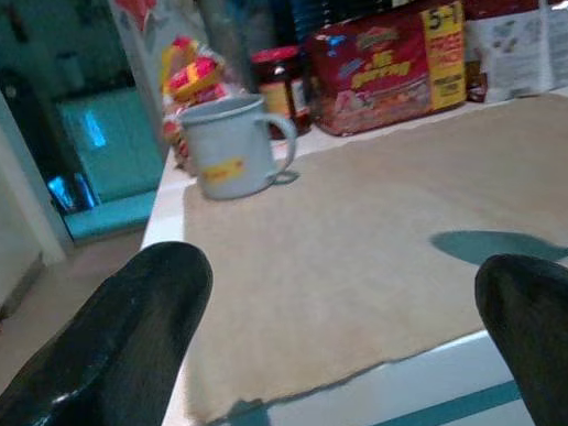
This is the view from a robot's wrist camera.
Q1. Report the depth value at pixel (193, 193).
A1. It's roughly 45.0cm from the lens.

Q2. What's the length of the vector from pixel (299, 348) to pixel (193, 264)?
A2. About 13.2cm.

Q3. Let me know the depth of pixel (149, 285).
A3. Close to 7.7cm.

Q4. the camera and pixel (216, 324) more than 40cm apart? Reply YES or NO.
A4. NO.

